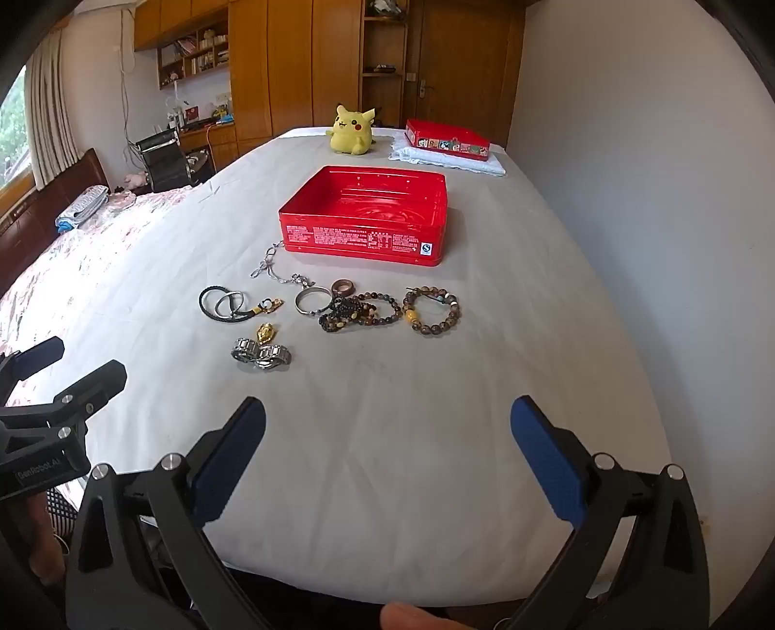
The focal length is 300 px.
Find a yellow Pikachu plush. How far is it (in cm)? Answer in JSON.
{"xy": [351, 136], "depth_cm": 74.9}
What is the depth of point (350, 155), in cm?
79.3
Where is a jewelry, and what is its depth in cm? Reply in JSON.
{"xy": [437, 294], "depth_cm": 37.4}
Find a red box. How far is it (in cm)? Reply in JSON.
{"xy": [412, 200], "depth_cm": 57.2}
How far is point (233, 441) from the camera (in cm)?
8.2
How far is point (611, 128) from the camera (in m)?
0.858
